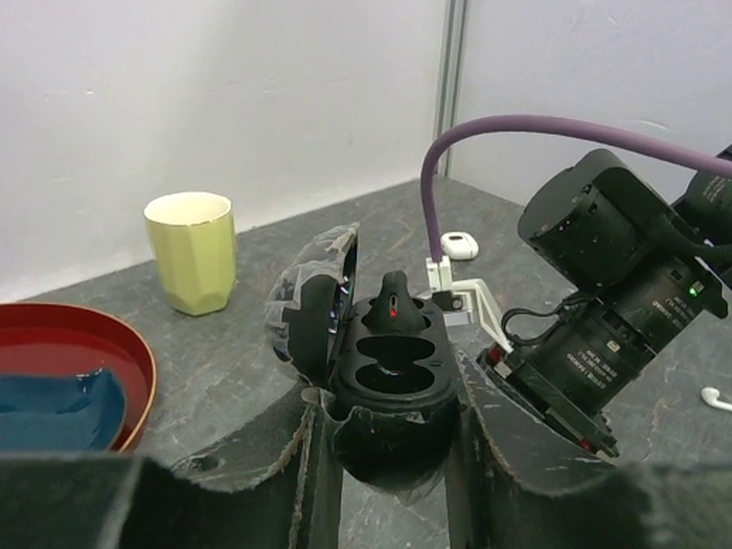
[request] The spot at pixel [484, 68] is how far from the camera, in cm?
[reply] 92.7
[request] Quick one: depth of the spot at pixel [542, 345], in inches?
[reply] 13.1
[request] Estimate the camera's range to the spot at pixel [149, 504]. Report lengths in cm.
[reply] 3.5
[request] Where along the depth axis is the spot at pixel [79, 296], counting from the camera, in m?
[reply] 0.624
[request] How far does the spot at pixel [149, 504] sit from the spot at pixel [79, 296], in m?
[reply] 0.660
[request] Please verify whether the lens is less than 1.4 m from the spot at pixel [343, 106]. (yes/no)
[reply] yes
